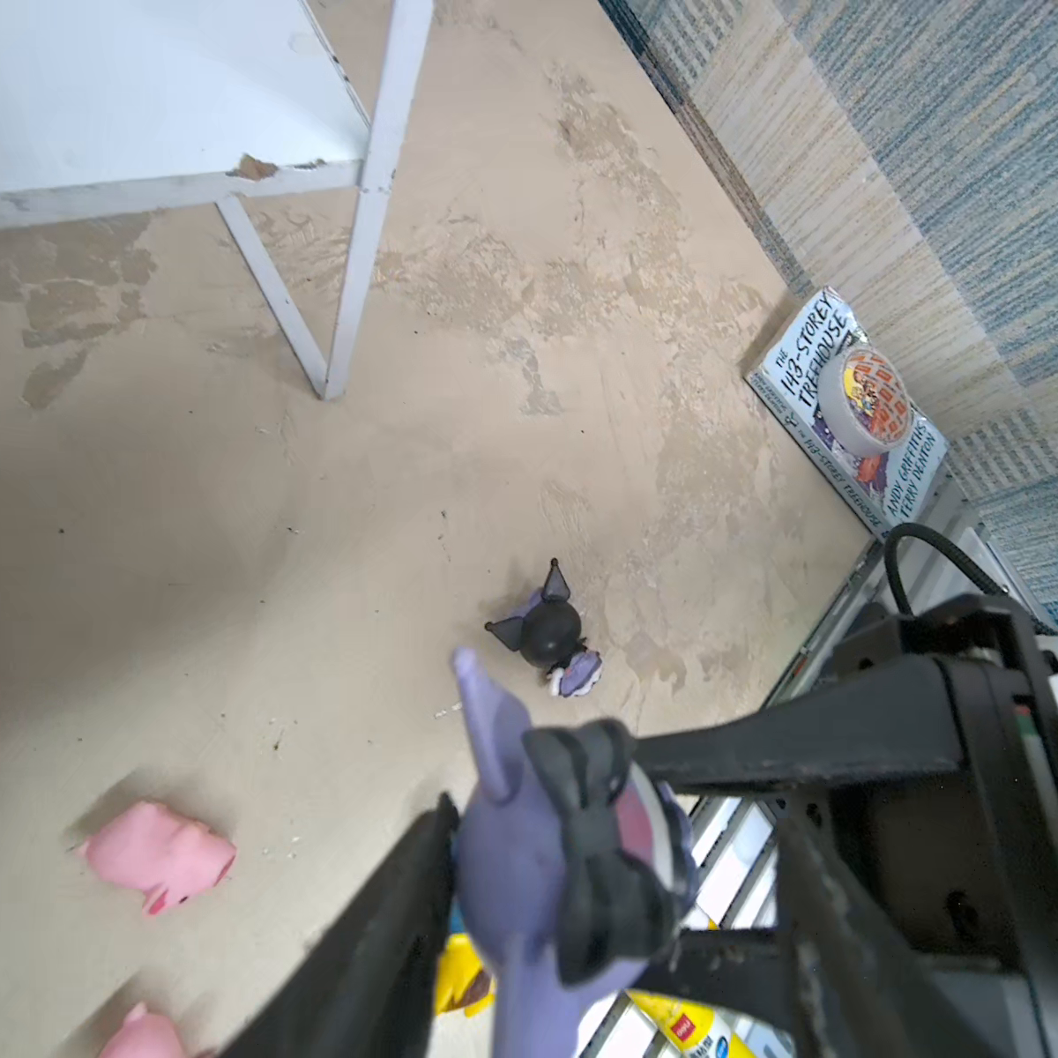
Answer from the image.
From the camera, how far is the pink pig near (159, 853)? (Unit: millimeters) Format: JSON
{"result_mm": 222}
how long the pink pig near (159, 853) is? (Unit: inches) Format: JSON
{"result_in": 1.6}
